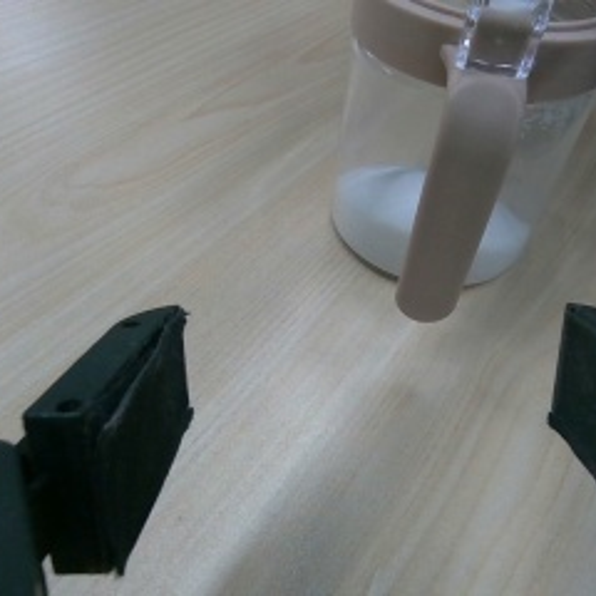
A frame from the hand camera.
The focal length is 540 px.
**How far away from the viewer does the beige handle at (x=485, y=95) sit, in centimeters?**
11.8

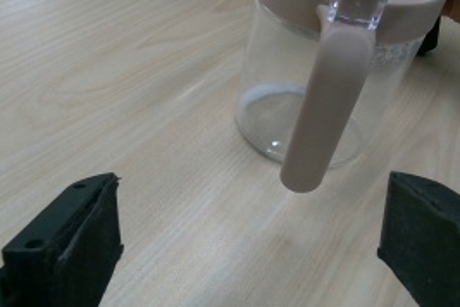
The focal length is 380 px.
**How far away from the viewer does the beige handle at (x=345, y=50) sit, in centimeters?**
12.1

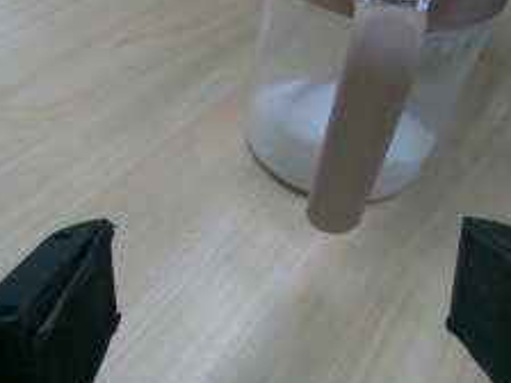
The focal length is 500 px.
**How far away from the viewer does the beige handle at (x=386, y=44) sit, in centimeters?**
11.8

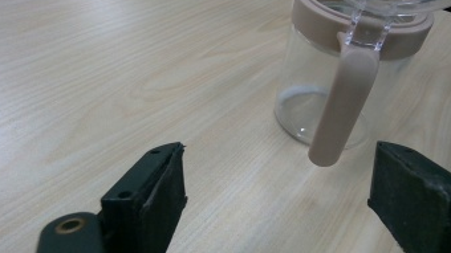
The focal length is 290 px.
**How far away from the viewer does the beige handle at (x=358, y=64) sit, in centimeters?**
12.9

